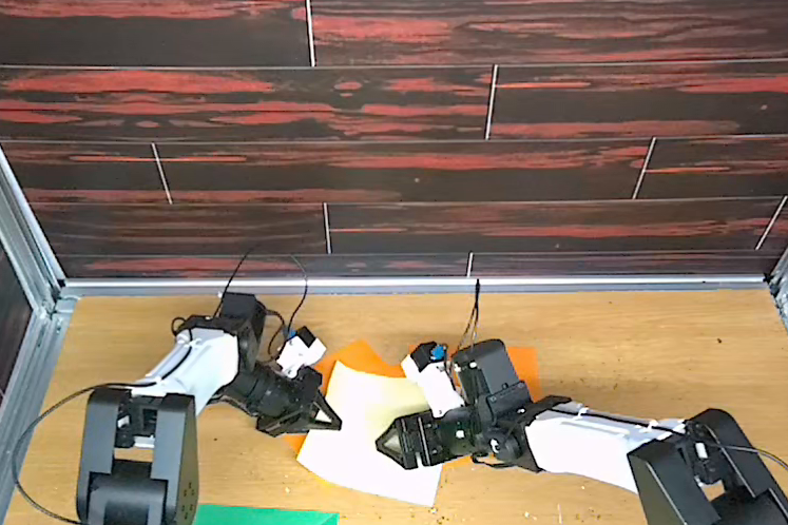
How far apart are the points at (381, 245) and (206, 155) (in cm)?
30.0
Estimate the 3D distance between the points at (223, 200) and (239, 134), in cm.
11.8
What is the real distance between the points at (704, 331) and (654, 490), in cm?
67.6
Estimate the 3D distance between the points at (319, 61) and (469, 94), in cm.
19.5
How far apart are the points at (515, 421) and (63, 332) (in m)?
0.755
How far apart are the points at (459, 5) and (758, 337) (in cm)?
67.4
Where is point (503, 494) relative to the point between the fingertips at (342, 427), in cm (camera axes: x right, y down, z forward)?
21.1, 8.2, -6.1
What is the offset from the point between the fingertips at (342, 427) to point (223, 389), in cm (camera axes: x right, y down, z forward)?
-12.0, -5.9, -21.6
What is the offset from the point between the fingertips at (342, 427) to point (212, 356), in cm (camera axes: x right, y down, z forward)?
-12.2, -9.4, -25.9
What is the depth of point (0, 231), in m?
1.131
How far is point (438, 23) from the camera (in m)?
0.912
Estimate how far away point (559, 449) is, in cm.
73.6
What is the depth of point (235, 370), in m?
0.856
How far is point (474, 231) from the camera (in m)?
1.185
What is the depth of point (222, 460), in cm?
103.9
